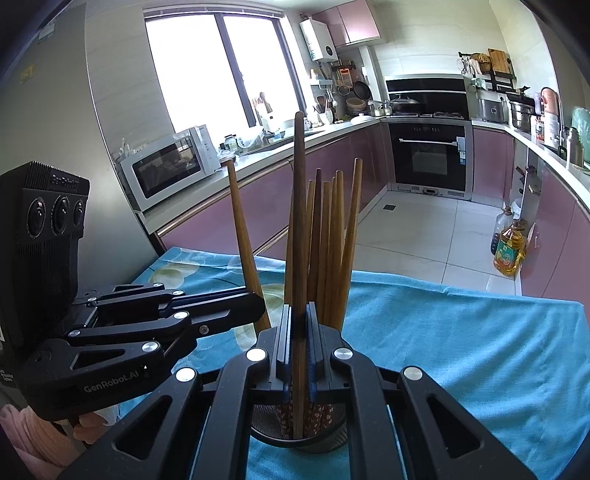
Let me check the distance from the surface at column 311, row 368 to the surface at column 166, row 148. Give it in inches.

39.1 inches.

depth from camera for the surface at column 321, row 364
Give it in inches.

2.9 inches.

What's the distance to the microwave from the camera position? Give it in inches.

31.1 inches.

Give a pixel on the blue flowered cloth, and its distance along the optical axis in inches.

column 461, row 351, 7.1 inches

